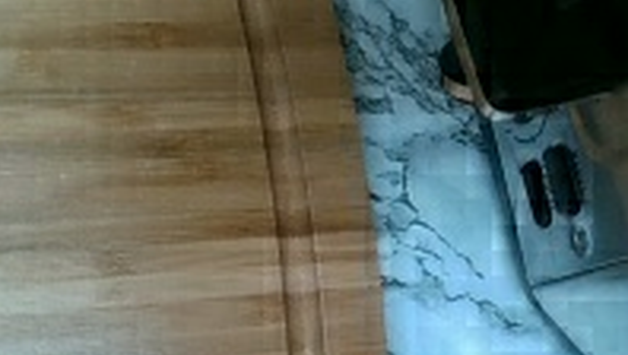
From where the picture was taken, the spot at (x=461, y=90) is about 0.229 m away.
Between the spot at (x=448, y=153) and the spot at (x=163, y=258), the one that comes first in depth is the spot at (x=163, y=258).
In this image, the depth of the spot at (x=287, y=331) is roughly 0.248 m.
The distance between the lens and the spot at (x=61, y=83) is 0.252 m.
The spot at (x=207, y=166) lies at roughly 0.254 m from the camera.
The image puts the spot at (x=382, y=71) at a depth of 0.288 m.
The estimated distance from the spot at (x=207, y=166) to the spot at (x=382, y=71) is 0.065 m.
